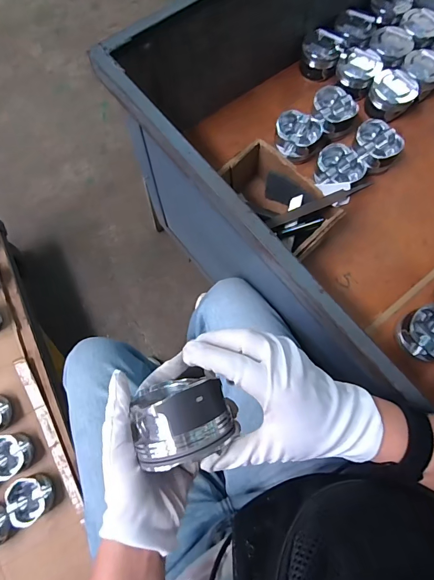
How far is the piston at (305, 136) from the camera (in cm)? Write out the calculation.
Edges: (295, 110), (295, 163)
True span: about 10.2 cm
Apparent span = 163 - 110 = 53 px
Focal length: about 350 px
Distance from the camera = focal length * true span / apparent span = 350 * 10.2 / 53 = 67.4 cm
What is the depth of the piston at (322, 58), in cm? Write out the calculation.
Edges: (331, 32), (309, 80)
True span: about 10.8 cm
Apparent span = sqrt((331 - 309)^2 + (80 - 32)^2) = 53 px
Distance from the camera = focal length * true span / apparent span = 350 * 10.8 / 53 = 71.3 cm
